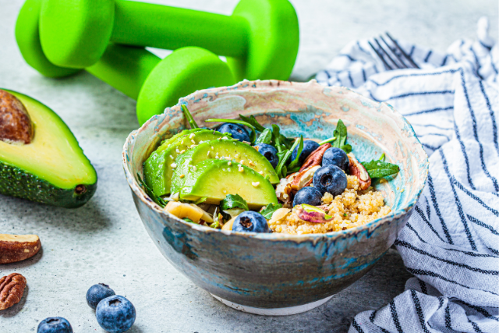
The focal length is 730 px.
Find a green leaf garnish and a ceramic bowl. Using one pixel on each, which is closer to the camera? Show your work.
Green leaf garnish: at (239, 122), depth ≈ 40.2 cm
Ceramic bowl: at (282, 253), depth ≈ 31.3 cm
Comparison: 31.3 < 40.2
Closer to the camera: ceramic bowl
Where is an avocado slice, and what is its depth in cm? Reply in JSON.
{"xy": [222, 154], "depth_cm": 37.2}
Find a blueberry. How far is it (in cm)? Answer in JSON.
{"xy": [250, 222], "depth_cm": 33.2}
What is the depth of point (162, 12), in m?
0.51
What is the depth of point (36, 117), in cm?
44.5
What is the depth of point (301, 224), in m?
0.34
